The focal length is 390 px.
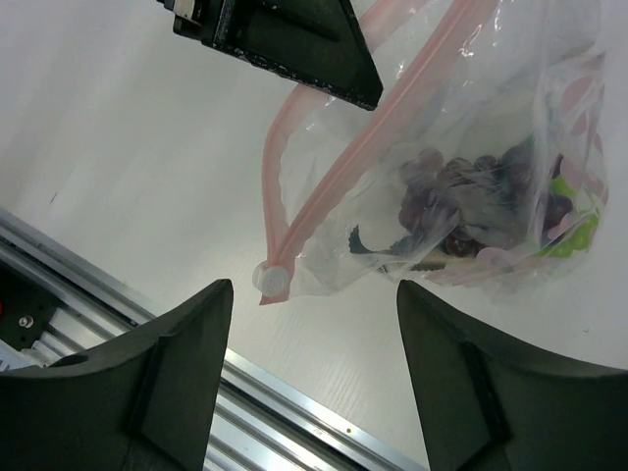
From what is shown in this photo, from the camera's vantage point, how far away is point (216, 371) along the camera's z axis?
0.128m

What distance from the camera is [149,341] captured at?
3.42 inches

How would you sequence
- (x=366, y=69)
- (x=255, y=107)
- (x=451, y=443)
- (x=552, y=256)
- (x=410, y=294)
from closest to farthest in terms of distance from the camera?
(x=451, y=443) < (x=410, y=294) < (x=366, y=69) < (x=552, y=256) < (x=255, y=107)

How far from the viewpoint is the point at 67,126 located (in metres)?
0.465

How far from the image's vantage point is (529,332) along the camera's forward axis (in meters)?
0.367

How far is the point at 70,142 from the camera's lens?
462mm

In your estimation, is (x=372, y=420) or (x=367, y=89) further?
(x=372, y=420)

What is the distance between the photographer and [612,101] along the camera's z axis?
385 millimetres

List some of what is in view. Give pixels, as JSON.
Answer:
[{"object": "zip-top bag", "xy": [491, 128]}]

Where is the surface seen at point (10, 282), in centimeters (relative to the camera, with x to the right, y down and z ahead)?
(-35.2, 4.9, 43.5)

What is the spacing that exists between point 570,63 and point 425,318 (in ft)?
1.332

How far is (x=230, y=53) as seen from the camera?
6.53 inches

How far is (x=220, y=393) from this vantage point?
0.398 metres

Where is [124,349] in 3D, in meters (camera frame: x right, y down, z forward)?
(-0.042, 0.024, 0.082)

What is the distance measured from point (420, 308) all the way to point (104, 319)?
1.360 ft

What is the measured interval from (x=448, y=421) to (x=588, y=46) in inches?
17.93

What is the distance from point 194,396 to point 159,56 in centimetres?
47.1

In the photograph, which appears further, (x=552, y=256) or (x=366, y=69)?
(x=552, y=256)
